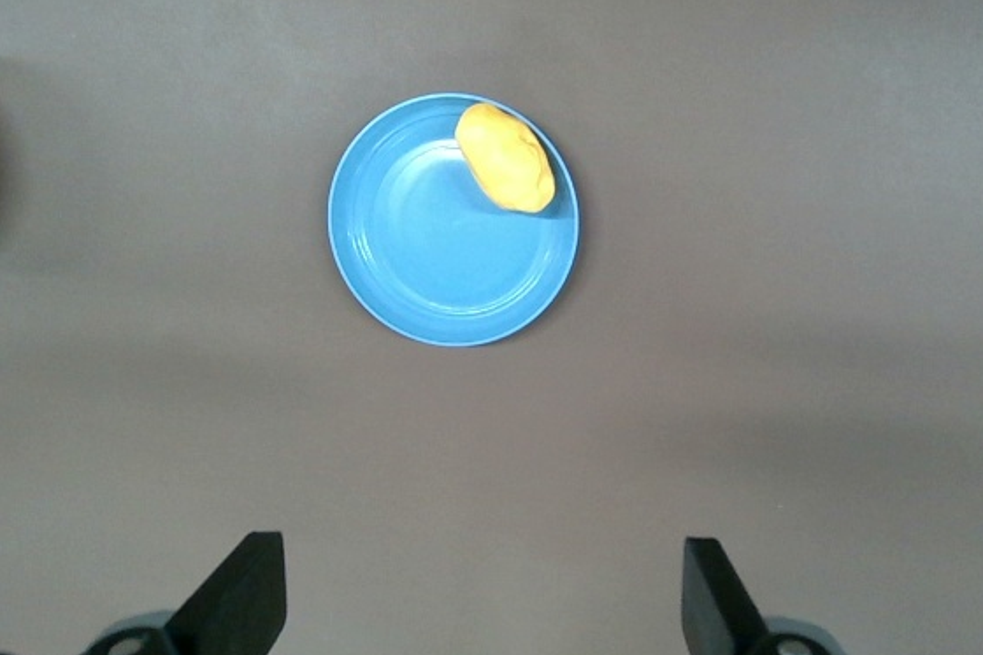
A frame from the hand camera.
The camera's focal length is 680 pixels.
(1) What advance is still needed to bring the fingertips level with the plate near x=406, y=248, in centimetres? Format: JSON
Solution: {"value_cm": 40.8}
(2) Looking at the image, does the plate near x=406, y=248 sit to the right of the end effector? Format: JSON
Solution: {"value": false}
